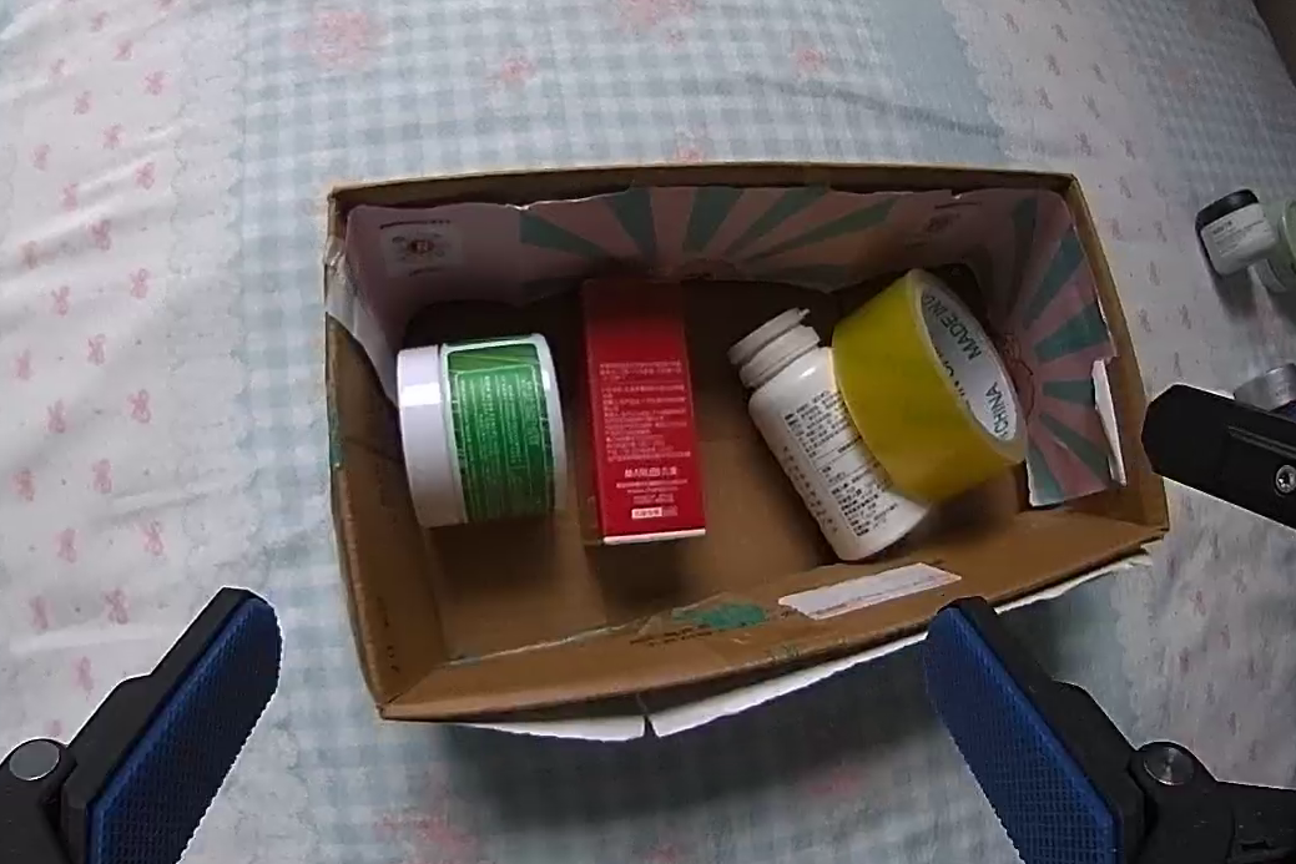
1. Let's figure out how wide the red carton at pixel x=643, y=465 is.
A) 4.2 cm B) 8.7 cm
A
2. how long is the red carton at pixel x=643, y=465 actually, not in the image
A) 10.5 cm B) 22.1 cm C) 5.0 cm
A
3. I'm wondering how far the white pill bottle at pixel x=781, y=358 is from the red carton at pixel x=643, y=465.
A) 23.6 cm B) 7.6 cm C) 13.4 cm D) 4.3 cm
B
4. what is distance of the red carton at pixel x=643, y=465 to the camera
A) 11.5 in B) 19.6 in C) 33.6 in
A
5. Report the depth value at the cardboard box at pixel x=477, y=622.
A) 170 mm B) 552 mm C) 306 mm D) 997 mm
C
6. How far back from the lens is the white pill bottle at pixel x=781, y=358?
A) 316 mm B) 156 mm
A
